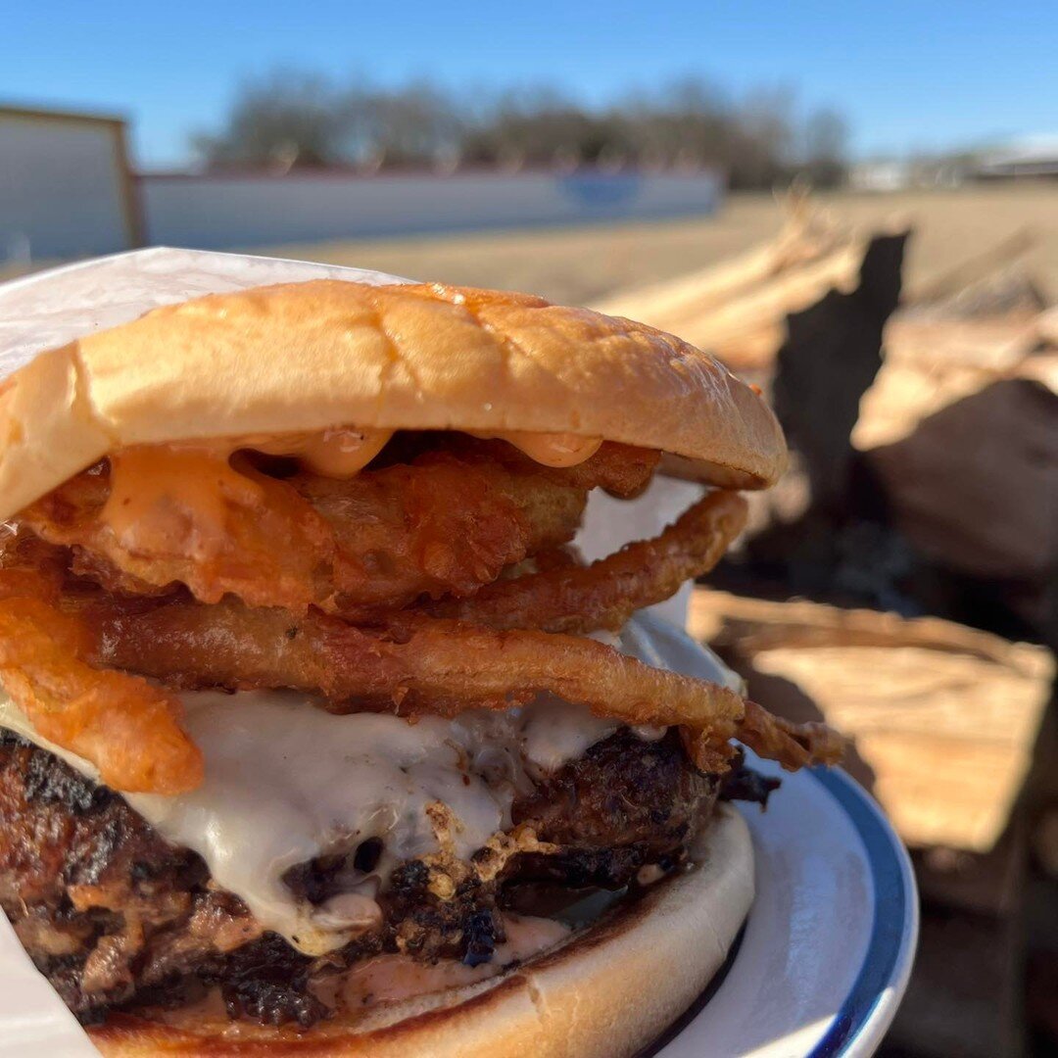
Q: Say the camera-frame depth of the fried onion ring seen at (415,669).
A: 19.2 cm
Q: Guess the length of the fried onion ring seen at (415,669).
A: 8.8 cm
